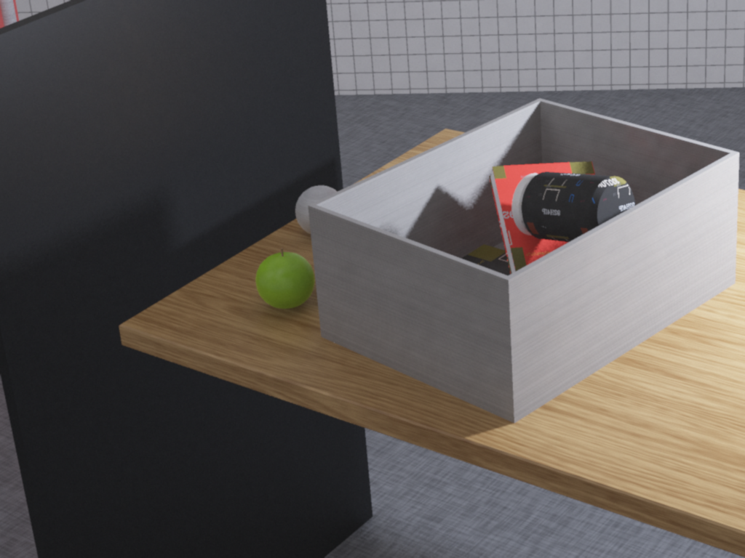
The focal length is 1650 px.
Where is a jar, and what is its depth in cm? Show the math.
Position in the image: (567, 203)
Opposite edges: (512, 203), (624, 211)
Span in the image = sqrt((624 - 512)^2 + (211 - 203)^2) = 112 px
Actual span ≈ 13.3 cm
Distance = focal length * actual span / span in the image = 1650 * 13.3 / 112 = 195.9 cm
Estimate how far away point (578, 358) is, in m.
1.786
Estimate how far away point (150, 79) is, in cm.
226.2
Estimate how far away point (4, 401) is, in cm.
343.5
